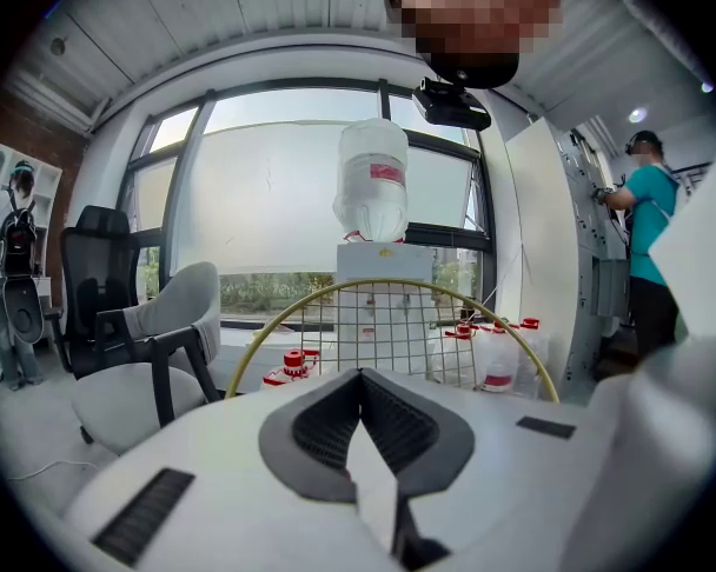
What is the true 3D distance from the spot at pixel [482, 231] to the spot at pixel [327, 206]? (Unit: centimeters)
125.0
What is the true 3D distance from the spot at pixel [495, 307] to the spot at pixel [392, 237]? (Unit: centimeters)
122.1
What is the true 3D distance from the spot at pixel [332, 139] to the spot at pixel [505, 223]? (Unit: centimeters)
146.7
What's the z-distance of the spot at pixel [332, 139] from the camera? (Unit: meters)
1.102
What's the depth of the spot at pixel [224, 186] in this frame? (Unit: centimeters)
103.3
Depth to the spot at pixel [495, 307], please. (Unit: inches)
48.3
